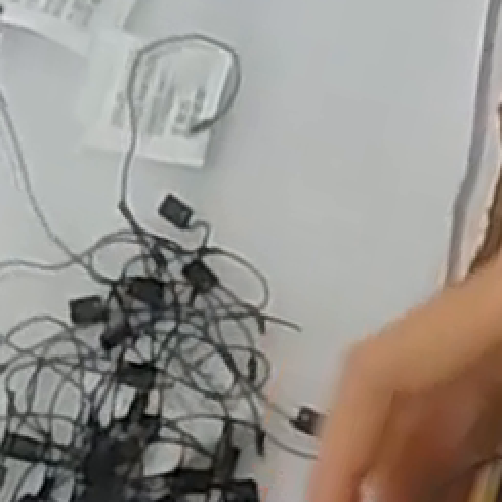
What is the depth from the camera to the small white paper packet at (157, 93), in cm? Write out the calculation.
Opposite edges: (84, 94), (235, 94)
Actual size across the view: about 4.6 cm
Size in the image = 235 - 84 = 151 px
Focal length: about 1420 px
Distance = focal length * actual size / size in the image = 1420 * 4.6 / 151 = 43.3 cm
